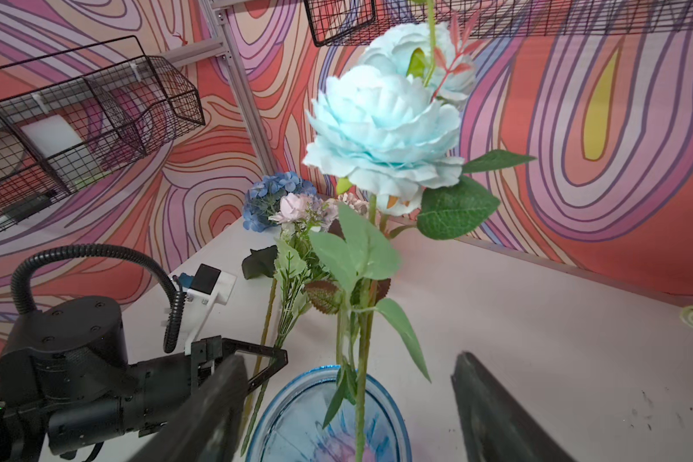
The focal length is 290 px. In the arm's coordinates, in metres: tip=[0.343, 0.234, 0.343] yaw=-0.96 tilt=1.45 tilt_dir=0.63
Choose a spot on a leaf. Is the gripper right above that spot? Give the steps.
Leaf: pixel (456, 207)
Spot straight below the gripper: below the image
Error right in the image ≈ 0.053 m
Error up in the image ≈ 0.060 m
Image right, in the arm's axes = (cos(yaw), sin(yaw)) = (cos(-0.96), sin(-0.96)) = (0.574, -0.819)
Image up, in the arm's axes = (-sin(yaw), cos(yaw)) = (0.819, 0.574)
Move = error right · image right + error up · image up = 0.053 · (0.574, -0.819) + 0.060 · (0.819, 0.574) = (0.080, -0.009) m
Target = tip + move = (0.343, 0.234) + (0.080, -0.009) = (0.423, 0.225) m
Distance to move = √(0.080² + (-0.009)²) = 0.081 m
Lined up (within 0.02 m)? 0.081 ≥ 0.02, so no
